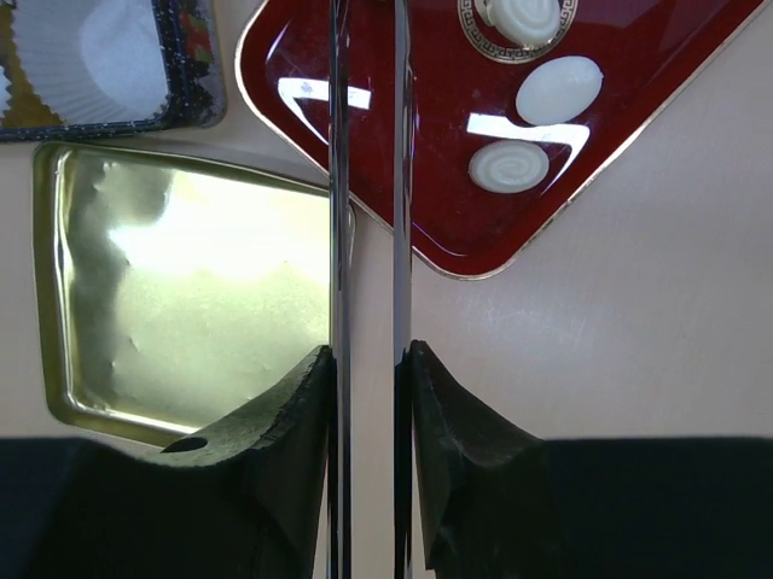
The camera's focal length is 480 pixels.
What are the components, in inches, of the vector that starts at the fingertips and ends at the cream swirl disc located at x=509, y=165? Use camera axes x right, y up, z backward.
(2.5, 3.2, -3.1)
